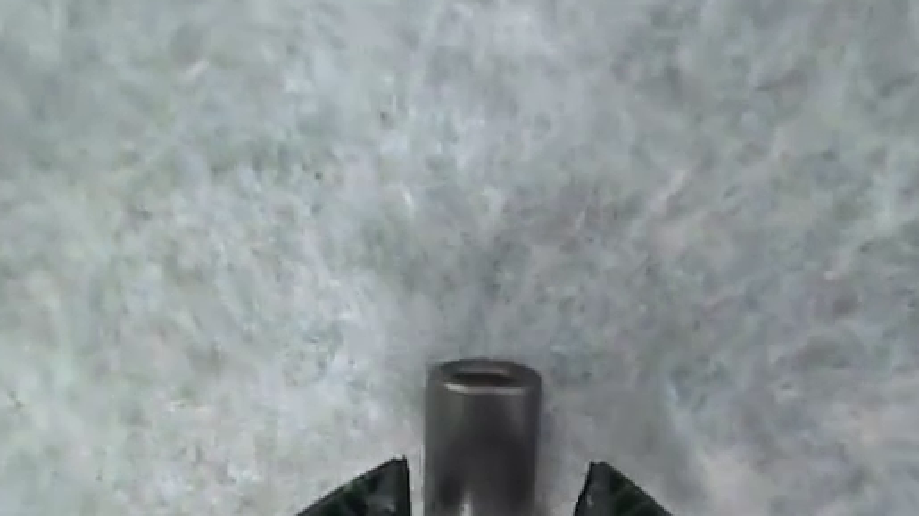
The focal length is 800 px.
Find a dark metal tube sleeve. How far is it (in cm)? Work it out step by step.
Location: (480, 475)
Opposite edges: (424, 476), (534, 480)
Apparent span = √((534 − 424)² + (480 − 476)²) = 110 px
Real span ≈ 1.7 cm
Distance from the camera = focal length × real span ÷ apparent span = 800 × 1.7 ÷ 110 = 12.4 cm
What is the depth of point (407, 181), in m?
0.126
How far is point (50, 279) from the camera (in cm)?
13.1
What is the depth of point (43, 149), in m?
0.127
